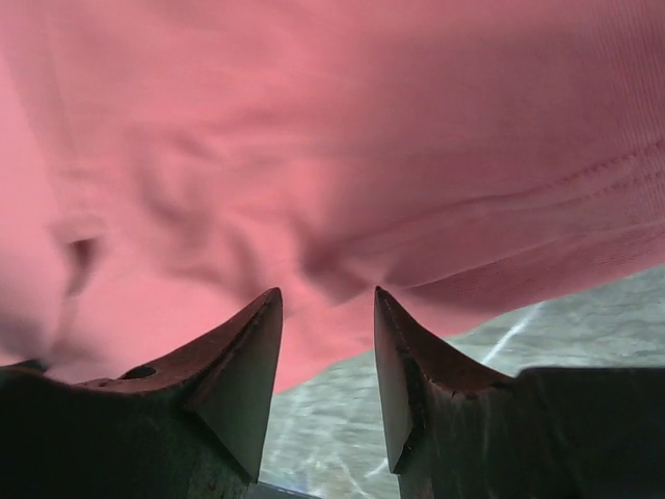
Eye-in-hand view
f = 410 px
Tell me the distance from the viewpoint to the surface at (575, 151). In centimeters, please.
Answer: about 11.0cm
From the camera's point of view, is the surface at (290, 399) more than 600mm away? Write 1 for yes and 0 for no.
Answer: 0
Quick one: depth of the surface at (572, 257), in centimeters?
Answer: about 13.1cm
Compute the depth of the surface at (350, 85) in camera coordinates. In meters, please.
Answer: about 0.122m
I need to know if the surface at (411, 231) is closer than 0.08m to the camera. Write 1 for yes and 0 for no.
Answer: 0
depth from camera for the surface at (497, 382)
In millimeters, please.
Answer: about 67mm
